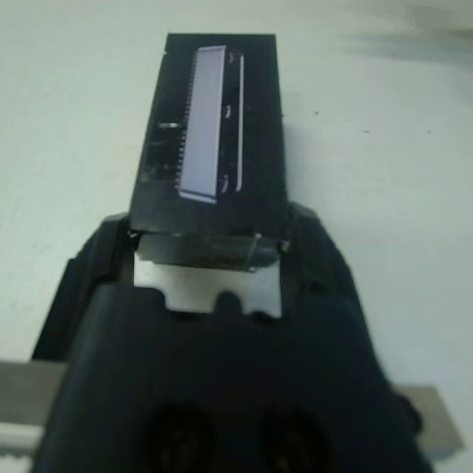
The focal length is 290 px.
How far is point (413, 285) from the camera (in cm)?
12.5
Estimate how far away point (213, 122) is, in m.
0.113
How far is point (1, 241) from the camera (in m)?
0.152
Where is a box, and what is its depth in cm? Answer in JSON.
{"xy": [209, 204], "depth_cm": 9.6}
